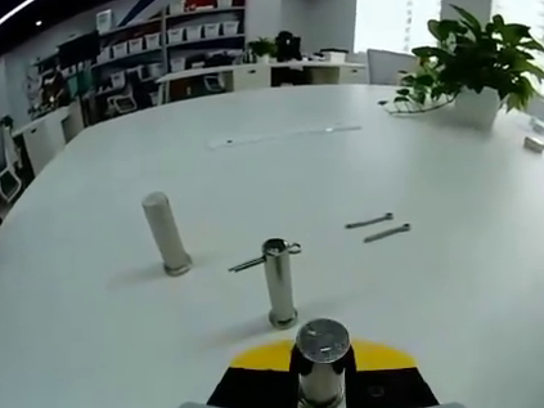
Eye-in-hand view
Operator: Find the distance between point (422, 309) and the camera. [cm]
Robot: 15.9 cm
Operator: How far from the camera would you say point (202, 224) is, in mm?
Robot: 265 mm
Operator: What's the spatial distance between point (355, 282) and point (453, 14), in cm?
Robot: 313.0 cm
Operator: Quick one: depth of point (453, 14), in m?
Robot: 1.820 m
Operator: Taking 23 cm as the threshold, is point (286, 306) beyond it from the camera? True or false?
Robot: False
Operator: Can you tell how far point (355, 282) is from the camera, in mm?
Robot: 189 mm
